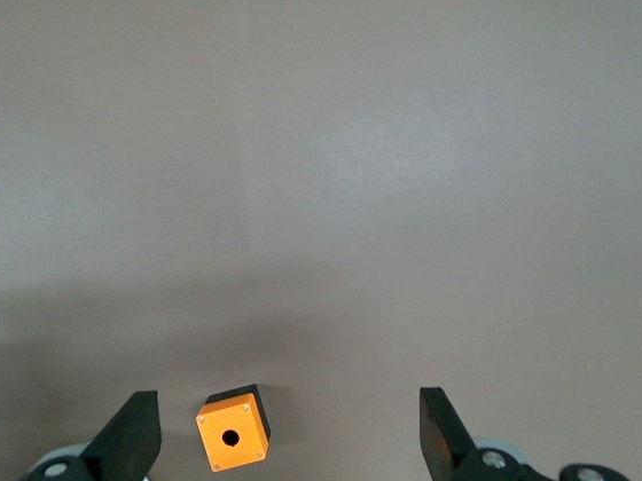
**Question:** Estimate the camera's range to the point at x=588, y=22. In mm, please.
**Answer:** 570 millimetres

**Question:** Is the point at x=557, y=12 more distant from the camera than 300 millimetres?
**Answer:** Yep

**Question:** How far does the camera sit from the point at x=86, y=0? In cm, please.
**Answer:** 58 centimetres

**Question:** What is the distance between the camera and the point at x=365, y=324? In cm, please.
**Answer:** 61 centimetres

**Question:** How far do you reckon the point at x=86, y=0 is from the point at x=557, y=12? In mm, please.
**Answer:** 619 millimetres

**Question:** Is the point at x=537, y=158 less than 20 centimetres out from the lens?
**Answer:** Nope

